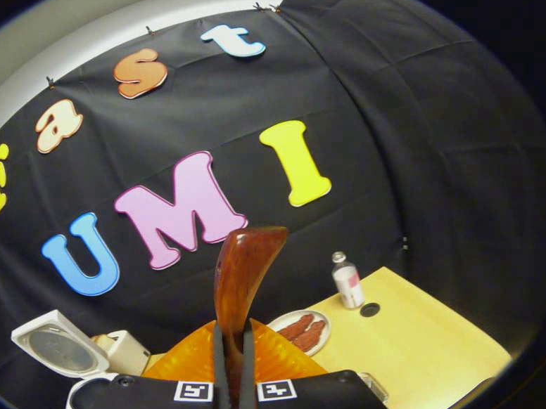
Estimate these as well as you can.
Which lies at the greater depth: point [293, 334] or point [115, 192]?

Point [115, 192]

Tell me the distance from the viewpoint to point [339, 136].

About 76.8 centimetres

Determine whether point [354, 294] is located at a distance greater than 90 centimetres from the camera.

Nope

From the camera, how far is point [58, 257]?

About 51.8 centimetres

